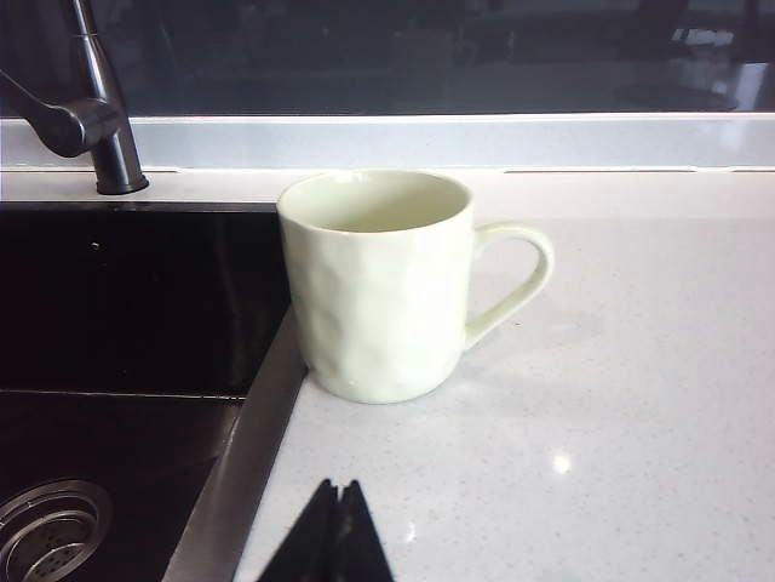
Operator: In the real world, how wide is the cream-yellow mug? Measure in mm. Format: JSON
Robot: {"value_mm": 127}
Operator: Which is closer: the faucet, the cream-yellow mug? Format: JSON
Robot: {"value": "cream-yellow mug"}
